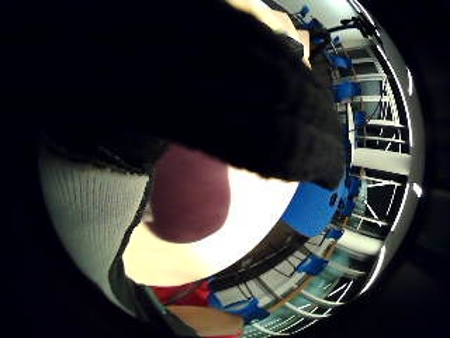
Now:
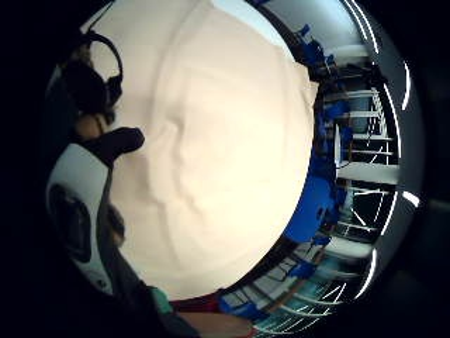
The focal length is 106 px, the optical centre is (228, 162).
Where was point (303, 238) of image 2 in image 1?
[313, 231]
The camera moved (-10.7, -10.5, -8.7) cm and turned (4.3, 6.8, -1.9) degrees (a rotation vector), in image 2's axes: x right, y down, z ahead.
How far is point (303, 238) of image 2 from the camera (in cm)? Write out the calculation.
Same point in image 1: (313, 231)
Lens distortion: too large to triangulate
Estimated depth ≈ 48.4 cm
